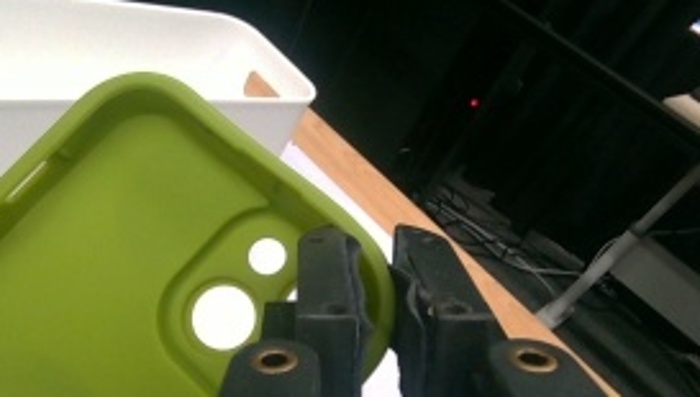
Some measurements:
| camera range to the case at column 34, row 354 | 8.9 centimetres |
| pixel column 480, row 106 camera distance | 151.7 centimetres |
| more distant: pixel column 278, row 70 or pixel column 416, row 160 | pixel column 416, row 160 |
